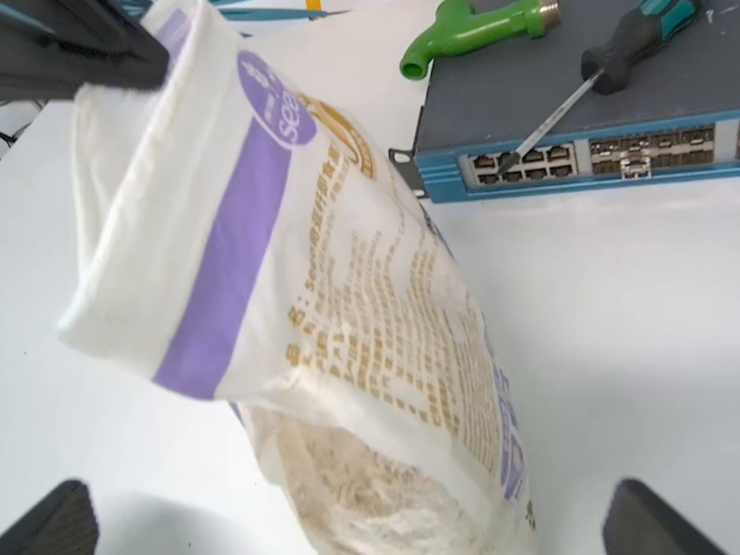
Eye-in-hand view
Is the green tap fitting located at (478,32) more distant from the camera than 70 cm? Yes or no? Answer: no
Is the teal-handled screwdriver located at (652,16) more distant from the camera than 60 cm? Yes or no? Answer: no
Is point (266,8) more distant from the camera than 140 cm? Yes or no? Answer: no
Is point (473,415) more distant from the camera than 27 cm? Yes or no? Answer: no
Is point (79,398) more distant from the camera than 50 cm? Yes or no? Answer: no
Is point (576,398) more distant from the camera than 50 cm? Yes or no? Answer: no
